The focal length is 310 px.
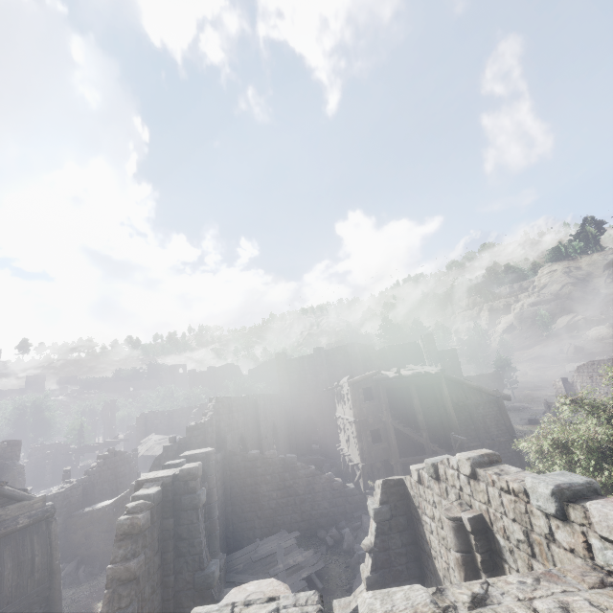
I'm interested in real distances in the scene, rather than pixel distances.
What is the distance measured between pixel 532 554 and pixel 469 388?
2115 centimetres

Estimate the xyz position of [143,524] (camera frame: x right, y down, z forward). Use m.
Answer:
(-4.89, 6.52, 9.17)

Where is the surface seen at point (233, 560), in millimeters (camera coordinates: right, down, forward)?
(-3711, 12880, 15523)

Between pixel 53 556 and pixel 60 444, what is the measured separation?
36.6 metres

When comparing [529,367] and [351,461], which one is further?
[529,367]

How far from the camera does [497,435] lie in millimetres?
23203

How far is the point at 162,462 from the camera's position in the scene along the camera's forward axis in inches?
739

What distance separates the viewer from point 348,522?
18641 millimetres

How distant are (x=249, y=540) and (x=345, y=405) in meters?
10.8

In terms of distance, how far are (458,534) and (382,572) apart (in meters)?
5.67

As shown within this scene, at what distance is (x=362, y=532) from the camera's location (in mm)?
17594

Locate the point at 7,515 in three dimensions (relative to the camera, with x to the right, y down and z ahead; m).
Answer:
(-10.07, 7.04, 10.31)

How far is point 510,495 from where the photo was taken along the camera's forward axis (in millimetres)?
5711

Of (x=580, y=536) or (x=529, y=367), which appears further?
(x=529, y=367)

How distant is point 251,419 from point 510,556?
22.8 m

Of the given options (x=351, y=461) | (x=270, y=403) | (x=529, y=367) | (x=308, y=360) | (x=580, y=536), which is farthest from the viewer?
(x=529, y=367)

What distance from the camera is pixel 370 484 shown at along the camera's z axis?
26.0 m

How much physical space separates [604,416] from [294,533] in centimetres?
1573

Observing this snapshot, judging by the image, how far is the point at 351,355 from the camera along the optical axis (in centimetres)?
3731

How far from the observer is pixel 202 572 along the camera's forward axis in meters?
10.5

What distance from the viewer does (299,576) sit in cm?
1459

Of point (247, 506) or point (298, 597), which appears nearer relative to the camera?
point (298, 597)

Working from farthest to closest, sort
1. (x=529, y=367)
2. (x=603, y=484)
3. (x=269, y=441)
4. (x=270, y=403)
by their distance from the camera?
(x=529, y=367) > (x=270, y=403) > (x=269, y=441) > (x=603, y=484)
